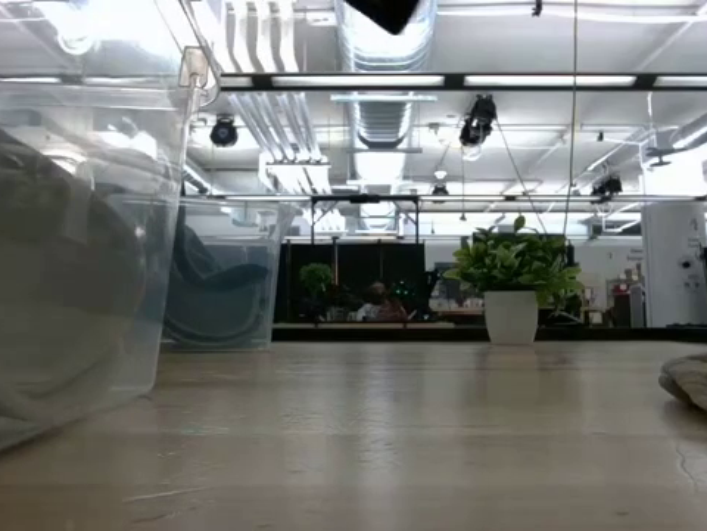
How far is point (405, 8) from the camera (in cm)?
32.0
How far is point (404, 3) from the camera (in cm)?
31.8
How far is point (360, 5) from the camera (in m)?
0.34
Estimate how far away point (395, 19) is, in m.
0.33
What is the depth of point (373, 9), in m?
0.34
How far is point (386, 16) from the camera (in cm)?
33.8
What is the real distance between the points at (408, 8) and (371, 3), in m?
0.03
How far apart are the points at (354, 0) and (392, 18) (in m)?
0.03
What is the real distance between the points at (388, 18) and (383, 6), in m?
0.01
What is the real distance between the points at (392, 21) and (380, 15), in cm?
1.1
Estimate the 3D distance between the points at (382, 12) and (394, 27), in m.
0.01
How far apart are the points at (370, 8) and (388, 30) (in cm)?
1.9
